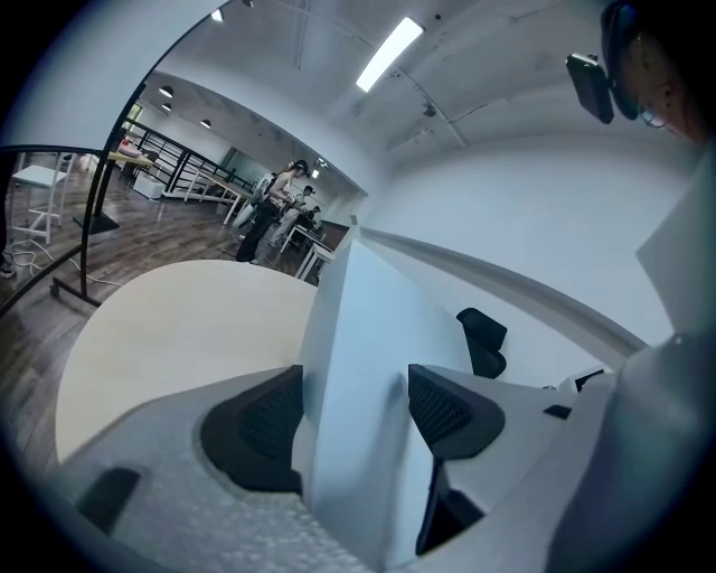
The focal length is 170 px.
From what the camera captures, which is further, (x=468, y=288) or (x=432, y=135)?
(x=432, y=135)

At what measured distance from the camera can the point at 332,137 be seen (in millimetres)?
2537

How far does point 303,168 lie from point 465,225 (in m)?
2.14

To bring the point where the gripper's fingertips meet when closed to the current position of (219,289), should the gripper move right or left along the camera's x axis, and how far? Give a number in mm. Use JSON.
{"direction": "left", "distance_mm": 344}

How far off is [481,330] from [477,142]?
2304 mm

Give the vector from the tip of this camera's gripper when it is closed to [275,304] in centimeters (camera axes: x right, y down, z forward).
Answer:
(-24.6, 1.0, 36.1)

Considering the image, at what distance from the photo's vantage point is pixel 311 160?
162.66 inches

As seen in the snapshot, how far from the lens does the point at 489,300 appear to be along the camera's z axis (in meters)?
1.02

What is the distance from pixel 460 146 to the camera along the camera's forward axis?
68.38 inches

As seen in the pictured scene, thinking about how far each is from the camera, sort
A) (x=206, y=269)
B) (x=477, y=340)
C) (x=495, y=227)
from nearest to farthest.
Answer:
(x=206, y=269) < (x=477, y=340) < (x=495, y=227)

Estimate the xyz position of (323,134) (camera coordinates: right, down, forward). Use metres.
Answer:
(-0.595, -2.698, 2.474)

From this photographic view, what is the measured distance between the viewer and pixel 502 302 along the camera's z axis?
939 millimetres

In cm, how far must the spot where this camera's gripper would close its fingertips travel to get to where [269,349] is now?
28.7

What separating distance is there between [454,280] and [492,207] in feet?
2.32

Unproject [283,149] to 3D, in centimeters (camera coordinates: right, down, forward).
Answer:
(-201.9, -371.0, 376.5)

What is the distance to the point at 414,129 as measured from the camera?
215.2cm

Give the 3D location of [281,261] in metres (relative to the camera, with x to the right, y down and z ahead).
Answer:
(-1.535, -0.452, 3.284)

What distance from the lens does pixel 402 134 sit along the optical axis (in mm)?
2457

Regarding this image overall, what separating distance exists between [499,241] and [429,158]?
2223 mm

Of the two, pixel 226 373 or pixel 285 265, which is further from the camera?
pixel 285 265

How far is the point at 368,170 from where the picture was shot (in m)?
2.98

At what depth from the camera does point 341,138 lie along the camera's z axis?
8.498 feet

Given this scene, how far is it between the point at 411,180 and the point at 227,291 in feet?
9.62

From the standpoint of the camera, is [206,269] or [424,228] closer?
[206,269]

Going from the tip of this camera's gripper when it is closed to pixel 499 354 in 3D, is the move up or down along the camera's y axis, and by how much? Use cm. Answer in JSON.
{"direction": "down", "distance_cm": 35.9}

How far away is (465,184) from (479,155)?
52.7 cm

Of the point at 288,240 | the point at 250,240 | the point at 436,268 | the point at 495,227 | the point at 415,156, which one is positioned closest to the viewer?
the point at 495,227
